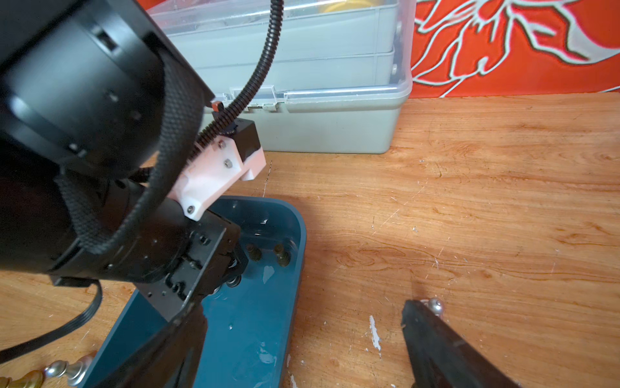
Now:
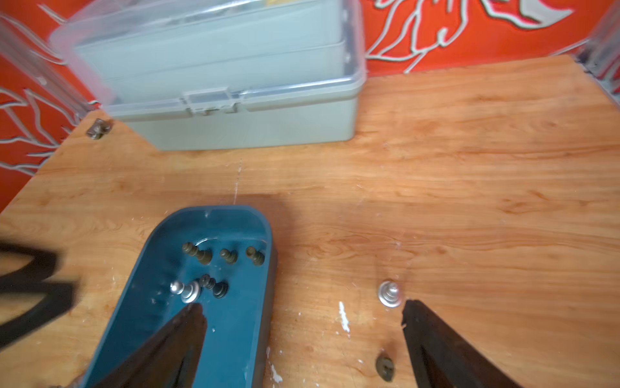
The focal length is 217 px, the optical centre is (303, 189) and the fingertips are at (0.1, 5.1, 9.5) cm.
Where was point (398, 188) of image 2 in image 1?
[436, 205]
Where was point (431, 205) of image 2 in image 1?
[473, 226]
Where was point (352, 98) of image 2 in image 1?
[394, 108]
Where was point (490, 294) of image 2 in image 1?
[547, 330]
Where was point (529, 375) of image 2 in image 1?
out of view
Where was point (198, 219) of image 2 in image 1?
[225, 209]
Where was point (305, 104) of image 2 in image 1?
[347, 110]
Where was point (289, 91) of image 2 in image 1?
[333, 95]
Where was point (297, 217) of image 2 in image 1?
[326, 222]
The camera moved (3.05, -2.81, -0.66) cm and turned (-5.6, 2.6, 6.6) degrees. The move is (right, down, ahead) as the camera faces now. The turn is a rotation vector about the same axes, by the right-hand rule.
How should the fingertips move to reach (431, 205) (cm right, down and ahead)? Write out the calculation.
In image 1: (473, 226)
Lens distortion: small
Without the rotation = (473, 226) rotated by (5.6, -2.6, -6.6) degrees = (458, 185)
Shift in x = 458 - 431 = 27 px
Pixels from centre = 458 - 303 = 155 px
Depth = (focal length * move right - pixels from centre * move ahead) / shift = (217 * 3.05 - 155 * (-0.66)) / 27 = (661.85 - (-102.3)) / 27 = 764.15 / 27 = 28.3 cm
Right of the camera = (x - centre x) * depth / focal length = (431 - 303) * 28.3 / 217 = 16.7 cm
Down from the camera = (y - centre y) * depth / focal length = (205 - 189) * 28.3 / 217 = 2.1 cm
From the fingertips = (right, down, depth) - fingertips = (16.7, 2.1, 28.3) - (0.1, 5.1, 9.5) = (16.6, -3.0, 18.8) cm
Between the fingers? no
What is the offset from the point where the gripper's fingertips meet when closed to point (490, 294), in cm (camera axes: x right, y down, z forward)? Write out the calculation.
In image 1: (547, 330)
Lens distortion: small
Without the rotation = (547, 330) rotated by (5.6, -2.6, -6.6) degrees = (527, 271)
Shift in x = 527 - 490 = 37 px
Pixels from centre = 527 - 303 = 224 px
Depth = (focal length * move right - pixels from centre * move ahead) / shift = (217 * 3.05 - 224 * (-0.66)) / 37 = (661.85 - (-147.84)) / 37 = 809.69 / 37 = 21.9 cm
Right of the camera: about 18.9 cm
Down from the camera: about 10.0 cm
From the fingertips = (right, down, depth) - fingertips = (18.9, 10.0, 21.9) - (0.1, 5.1, 9.5) = (18.8, 4.9, 12.4) cm
Between the fingers? no
